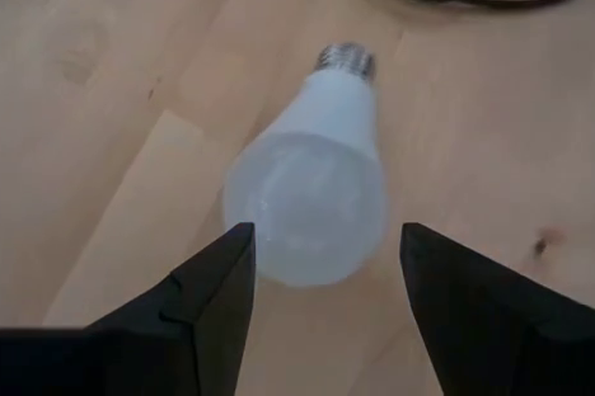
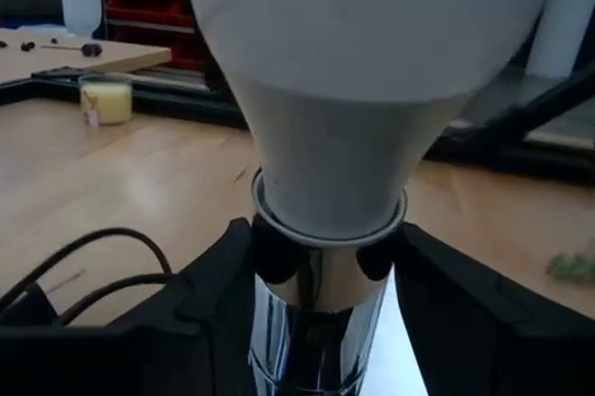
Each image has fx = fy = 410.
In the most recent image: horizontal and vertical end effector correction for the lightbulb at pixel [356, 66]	right by 0 millimetres; up by 49 millimetres
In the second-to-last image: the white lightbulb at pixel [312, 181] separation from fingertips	21 millimetres
